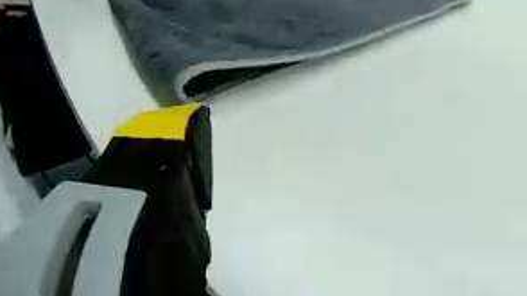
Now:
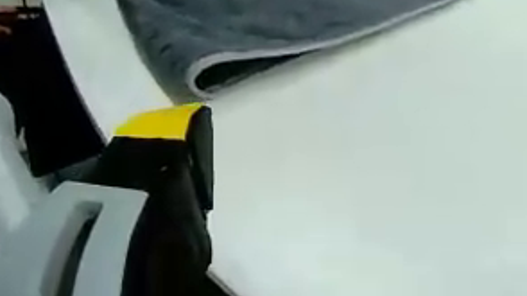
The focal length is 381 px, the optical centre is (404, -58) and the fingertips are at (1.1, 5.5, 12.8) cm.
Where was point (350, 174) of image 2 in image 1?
[341, 183]
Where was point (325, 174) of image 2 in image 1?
[316, 182]
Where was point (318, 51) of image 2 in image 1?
[307, 61]
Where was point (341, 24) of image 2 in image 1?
[331, 34]
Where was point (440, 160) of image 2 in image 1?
[430, 170]
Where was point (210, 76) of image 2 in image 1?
[198, 84]
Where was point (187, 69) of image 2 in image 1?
[176, 76]
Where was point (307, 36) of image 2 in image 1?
[296, 46]
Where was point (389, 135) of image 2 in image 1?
[380, 145]
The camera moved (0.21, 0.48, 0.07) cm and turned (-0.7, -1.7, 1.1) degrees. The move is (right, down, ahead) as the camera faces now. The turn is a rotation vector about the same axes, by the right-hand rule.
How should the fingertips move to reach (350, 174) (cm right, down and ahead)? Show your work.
In image 1: (341, 183)
Lens distortion: too large to triangulate
Depth ≈ 16.1 cm
Right of the camera ≈ -2.7 cm
Down from the camera ≈ 11.5 cm
Offset = (right, down, depth) - fingertips = (-2.7, 11.5, 16.1) - (1.1, 5.5, 12.8) = (-3.8, 6.0, 3.3) cm
Would closing now pinch that exact spot? no
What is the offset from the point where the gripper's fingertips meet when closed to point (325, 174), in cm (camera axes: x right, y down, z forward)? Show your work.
In image 1: (316, 182)
Lens distortion: too large to triangulate
Depth ≈ 15.8 cm
Right of the camera ≈ -3.9 cm
Down from the camera ≈ 11.4 cm
Offset = (right, down, depth) - fingertips = (-3.9, 11.4, 15.8) - (1.1, 5.5, 12.8) = (-5.0, 5.9, 3.0) cm
Would closing now pinch that exact spot? no
